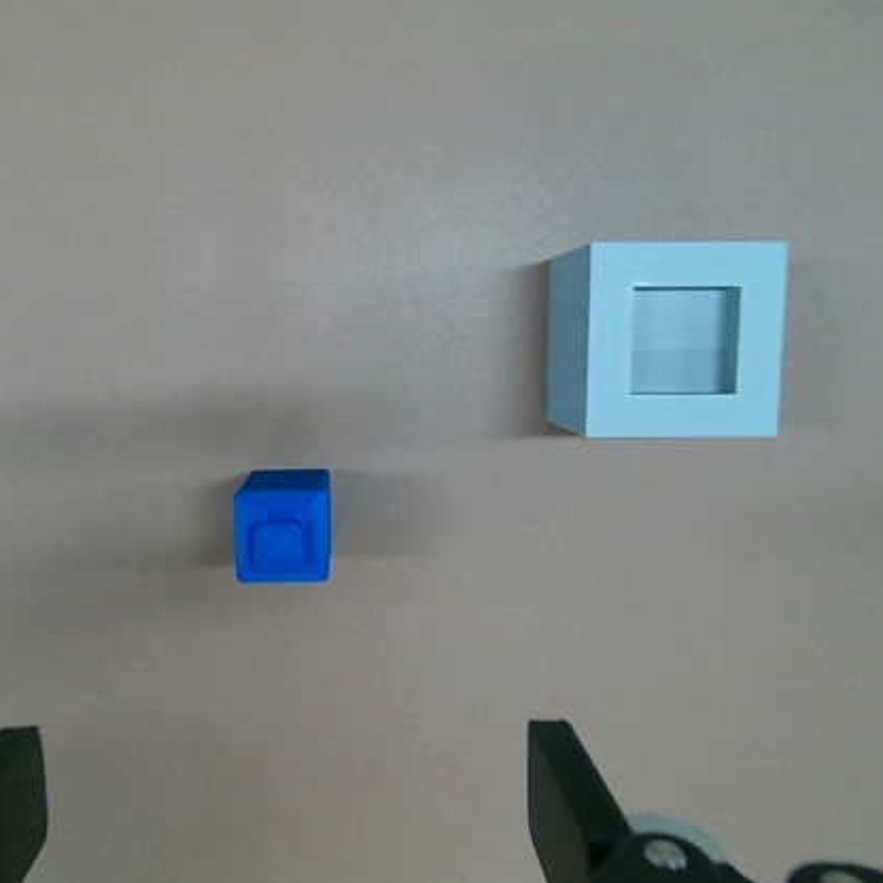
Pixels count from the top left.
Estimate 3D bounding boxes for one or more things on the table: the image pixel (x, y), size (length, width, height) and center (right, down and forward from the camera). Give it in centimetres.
- blue cube: [646, 338]; [9.7, 8.6, 7.9]; [10.5, -5.2, 43.4] cm
- blue cube: [283, 527]; [4.9, 4.6, 7.6]; [-8.0, 4.0, 42.5] cm

